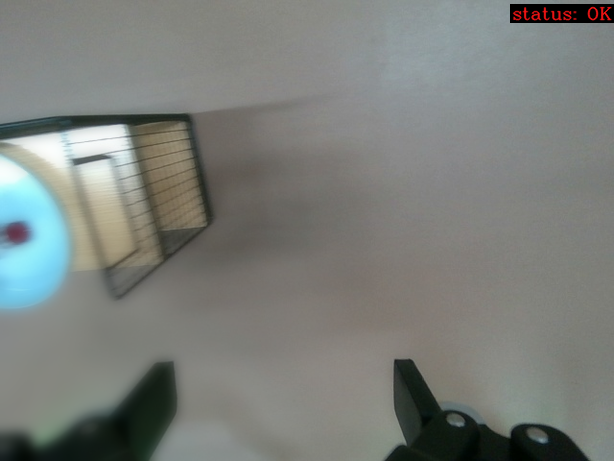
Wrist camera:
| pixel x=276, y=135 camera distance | 50.6 centimetres |
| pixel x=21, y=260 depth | 42.4 centimetres |
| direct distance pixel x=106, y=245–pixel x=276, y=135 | 25.1 centimetres |
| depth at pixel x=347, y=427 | 65.6 centimetres |
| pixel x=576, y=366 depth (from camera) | 56.3 centimetres |
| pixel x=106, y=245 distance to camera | 40.9 centimetres |
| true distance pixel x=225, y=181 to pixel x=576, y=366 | 59.9 centimetres |
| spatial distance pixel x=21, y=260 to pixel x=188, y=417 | 42.8 centimetres |
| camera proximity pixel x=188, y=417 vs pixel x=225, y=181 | pixel x=225, y=181 |
